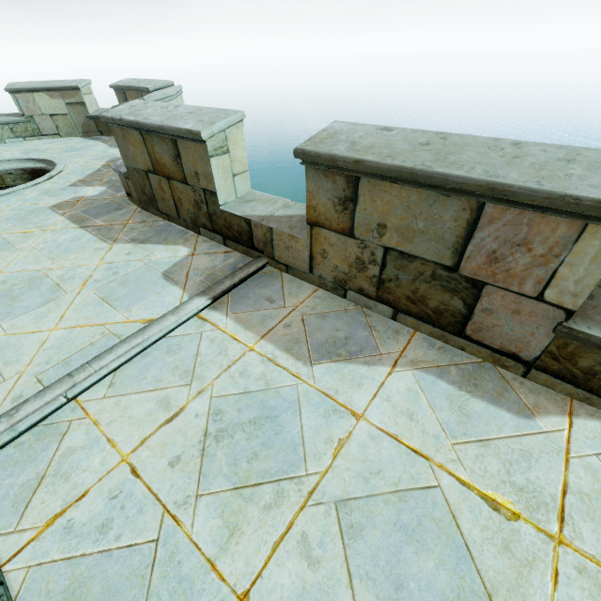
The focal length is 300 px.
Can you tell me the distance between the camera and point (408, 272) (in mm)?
2625

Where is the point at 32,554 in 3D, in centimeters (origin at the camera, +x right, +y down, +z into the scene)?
(-150, 142, 168)

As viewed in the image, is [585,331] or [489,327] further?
[489,327]

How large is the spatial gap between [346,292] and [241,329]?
1.17 m

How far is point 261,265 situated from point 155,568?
9.31ft

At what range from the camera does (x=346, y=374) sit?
2547mm

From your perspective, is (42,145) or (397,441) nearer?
(397,441)

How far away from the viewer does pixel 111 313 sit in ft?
10.6

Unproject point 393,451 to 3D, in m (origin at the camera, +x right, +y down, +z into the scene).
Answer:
(0.64, 1.03, 2.05)

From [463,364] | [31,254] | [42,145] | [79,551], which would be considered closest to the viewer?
[79,551]

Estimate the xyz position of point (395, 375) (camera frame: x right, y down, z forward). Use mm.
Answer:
(801, 627, 2525)

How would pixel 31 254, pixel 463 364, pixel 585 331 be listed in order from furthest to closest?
pixel 31 254, pixel 463 364, pixel 585 331

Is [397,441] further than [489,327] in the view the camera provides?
No

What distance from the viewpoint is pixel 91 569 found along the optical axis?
163cm

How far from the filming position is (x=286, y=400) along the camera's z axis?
2.37m

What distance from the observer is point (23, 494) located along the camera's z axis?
192 centimetres

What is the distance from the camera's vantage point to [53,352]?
2.83 m

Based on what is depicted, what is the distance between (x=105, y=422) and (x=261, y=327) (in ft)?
4.80

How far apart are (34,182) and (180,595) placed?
822cm

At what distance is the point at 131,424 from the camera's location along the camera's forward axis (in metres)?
2.26

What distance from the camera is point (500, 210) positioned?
195 cm

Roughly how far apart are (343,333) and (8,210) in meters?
6.59

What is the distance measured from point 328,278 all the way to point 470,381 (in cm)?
164
